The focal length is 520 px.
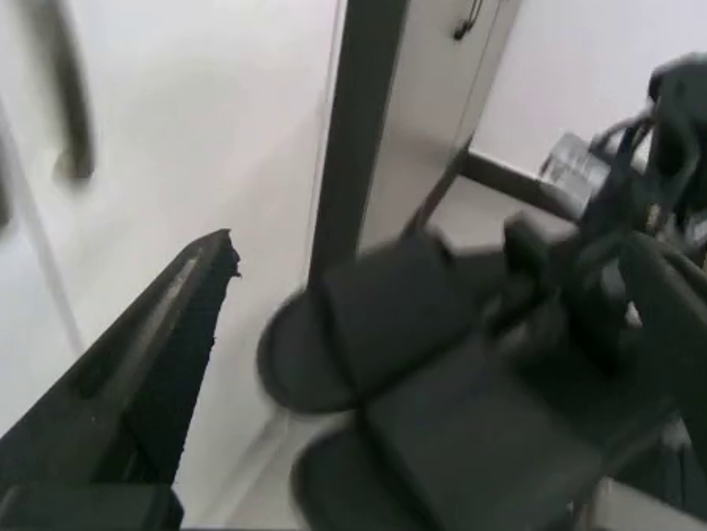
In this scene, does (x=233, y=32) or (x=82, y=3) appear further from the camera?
(x=233, y=32)

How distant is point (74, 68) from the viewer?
0.715 ft

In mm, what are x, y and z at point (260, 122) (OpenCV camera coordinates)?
(-64, -100, 361)

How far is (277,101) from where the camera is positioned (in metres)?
0.38

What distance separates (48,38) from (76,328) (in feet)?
0.41

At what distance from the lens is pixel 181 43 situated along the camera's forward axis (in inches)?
10.75

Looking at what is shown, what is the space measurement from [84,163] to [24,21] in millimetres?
58

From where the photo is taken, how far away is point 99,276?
25.2cm

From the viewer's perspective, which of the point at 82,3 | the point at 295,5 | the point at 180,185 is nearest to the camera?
the point at 82,3

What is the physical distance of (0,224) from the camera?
0.661 feet

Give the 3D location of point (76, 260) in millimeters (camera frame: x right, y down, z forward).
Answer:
(-125, -2, 238)

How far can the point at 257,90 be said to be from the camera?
347mm

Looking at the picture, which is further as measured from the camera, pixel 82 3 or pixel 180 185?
pixel 180 185

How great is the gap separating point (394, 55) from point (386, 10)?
0.05 metres

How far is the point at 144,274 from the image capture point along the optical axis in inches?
11.07

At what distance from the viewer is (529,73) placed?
1290 millimetres

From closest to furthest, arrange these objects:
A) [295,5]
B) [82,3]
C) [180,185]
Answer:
1. [82,3]
2. [180,185]
3. [295,5]

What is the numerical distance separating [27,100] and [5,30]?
0.02 m

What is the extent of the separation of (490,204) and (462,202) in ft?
0.28

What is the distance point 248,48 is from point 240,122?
46 millimetres

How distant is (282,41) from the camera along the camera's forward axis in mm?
359

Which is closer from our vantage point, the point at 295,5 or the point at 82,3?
the point at 82,3

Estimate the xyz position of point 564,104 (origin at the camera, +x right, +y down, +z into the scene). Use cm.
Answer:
(53.8, -41.1, 126.6)
